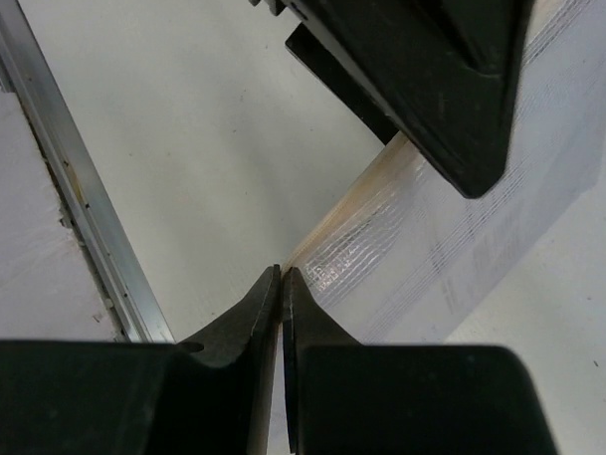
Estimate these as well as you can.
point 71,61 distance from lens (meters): 0.392
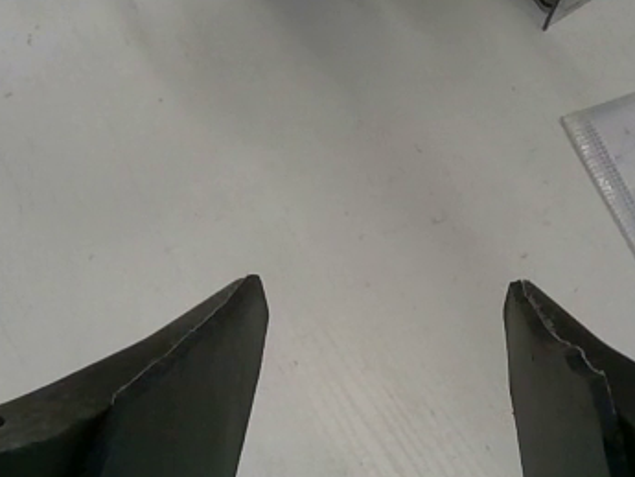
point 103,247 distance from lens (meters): 0.346
